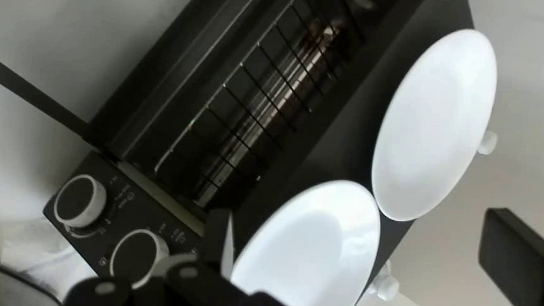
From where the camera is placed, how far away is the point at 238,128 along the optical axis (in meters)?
0.43

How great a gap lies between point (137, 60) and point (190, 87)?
56mm

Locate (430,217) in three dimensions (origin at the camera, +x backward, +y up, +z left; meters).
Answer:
(-1.141, -0.161, -0.391)

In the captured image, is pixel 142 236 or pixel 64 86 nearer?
pixel 142 236

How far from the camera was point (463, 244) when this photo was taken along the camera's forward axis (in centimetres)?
105.9

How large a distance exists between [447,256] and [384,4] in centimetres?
80.1

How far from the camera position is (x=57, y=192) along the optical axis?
0.39m

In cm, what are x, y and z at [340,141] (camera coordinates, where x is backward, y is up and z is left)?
(-33.7, 0.8, -5.0)

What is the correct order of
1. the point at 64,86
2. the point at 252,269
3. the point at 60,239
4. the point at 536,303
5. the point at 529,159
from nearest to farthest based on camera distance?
the point at 536,303
the point at 252,269
the point at 64,86
the point at 60,239
the point at 529,159

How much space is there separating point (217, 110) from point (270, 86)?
62mm

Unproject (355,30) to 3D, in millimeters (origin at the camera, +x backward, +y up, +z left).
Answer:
(-481, 126, -86)

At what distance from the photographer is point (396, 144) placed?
0.38 meters

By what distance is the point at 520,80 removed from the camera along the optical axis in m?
1.00

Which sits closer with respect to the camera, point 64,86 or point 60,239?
point 64,86

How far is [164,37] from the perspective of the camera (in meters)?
0.41

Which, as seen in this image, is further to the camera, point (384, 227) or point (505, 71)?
point (505, 71)

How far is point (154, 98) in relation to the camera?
0.42 m

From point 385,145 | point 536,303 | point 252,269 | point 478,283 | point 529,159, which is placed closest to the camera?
point 536,303

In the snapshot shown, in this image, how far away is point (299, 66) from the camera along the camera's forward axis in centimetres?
46.6

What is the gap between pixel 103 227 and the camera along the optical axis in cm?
36.2

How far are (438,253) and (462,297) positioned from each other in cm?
11.9

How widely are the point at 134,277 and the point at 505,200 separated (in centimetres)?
101.6

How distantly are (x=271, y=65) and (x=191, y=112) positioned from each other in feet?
0.29
